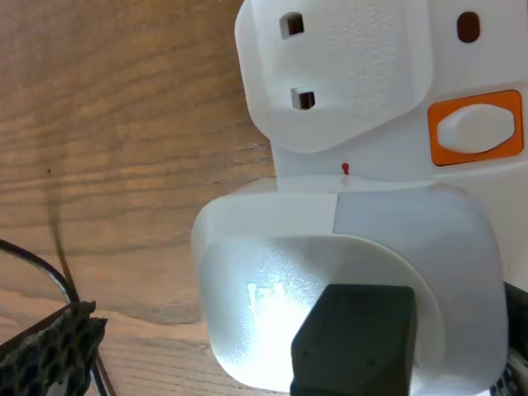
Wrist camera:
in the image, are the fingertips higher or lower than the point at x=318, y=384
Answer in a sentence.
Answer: In the image, the fingertips appear higher than the point at x=318, y=384.
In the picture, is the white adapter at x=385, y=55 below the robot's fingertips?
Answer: No.
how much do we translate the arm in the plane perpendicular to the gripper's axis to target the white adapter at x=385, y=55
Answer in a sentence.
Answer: Lining the jaws up with the white adapter at x=385, y=55 requires a translation of 2.8 cm to the right and 6.1 cm up.
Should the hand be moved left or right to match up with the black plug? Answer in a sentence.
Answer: With the gripper as reference, the black plug sits to the right.
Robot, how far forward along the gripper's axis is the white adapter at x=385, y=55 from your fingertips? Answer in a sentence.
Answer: The axial distance from the jaws to the white adapter at x=385, y=55 is 2.4 cm.
